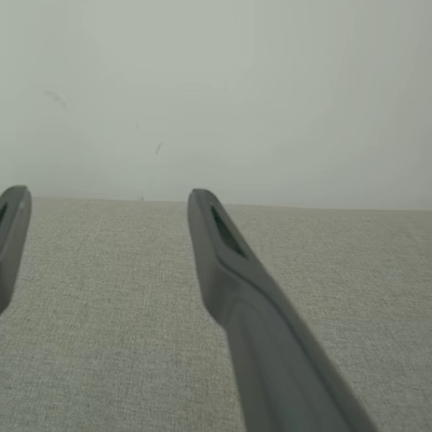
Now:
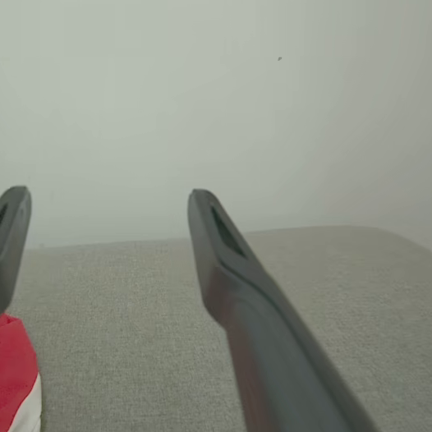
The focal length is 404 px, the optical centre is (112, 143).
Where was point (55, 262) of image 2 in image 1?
[174, 218]
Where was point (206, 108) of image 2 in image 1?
[352, 62]
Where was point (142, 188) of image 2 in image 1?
[261, 148]
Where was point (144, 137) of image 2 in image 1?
[272, 91]
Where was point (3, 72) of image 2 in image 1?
[120, 9]
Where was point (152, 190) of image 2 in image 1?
[272, 151]
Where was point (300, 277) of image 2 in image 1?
out of view
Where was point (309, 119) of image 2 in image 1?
out of view
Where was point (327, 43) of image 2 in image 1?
out of view
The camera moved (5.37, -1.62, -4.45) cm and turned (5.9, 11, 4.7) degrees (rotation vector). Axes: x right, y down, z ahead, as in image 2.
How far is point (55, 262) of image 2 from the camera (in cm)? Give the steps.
In image 1: (174, 218)
Lens distortion: small
Without the rotation = (174, 218) rotated by (-5.9, -11, -4.7) degrees = (104, 259)
Parallax in x = 104 − 55 = 49 px
Pixels from centre = 104 − 112 = -8 px
Depth = (focal length × move right − pixels from centre × move ahead) ÷ parallax = (404 × 5.37 − (-8) × (-4.45)) ÷ 49 = (2169.48 − 35.6) ÷ 49 = 2133.88 ÷ 49 = 43.5 cm
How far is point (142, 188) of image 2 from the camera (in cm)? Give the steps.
In image 1: (261, 148)
Lens distortion: small
Without the rotation = (261, 148) rotated by (-5.9, -11, -4.7) degrees = (180, 180)
Parallax in x = 180 − 142 = 38 px
Pixels from centre = 180 − 112 = 68 px
Depth = (focal length × move right − pixels from centre × move ahead) ÷ parallax = (404 × 5.37 − 68 × (-4.45)) ÷ 38 = (2169.48 − (-302.6)) ÷ 38 = 2472.08 ÷ 38 = 65.1 cm
